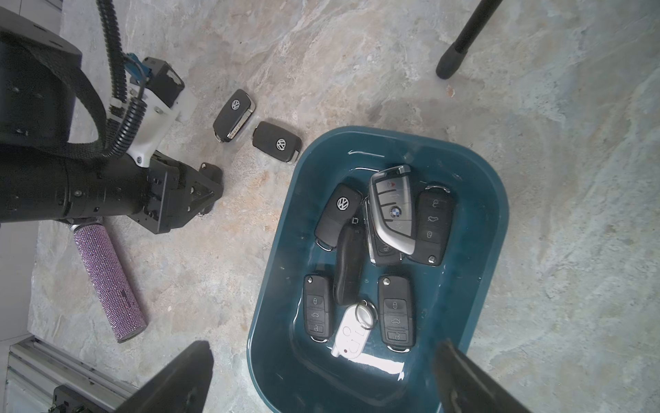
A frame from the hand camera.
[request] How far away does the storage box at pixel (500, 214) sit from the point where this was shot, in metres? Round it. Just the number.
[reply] 0.15
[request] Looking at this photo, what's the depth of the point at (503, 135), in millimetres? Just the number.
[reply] 213
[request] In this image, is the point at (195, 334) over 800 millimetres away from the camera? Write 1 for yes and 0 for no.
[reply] 0
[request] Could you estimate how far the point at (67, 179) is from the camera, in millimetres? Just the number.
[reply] 185
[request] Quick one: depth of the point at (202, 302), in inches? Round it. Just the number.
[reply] 13
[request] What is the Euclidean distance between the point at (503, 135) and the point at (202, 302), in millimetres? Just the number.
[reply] 403
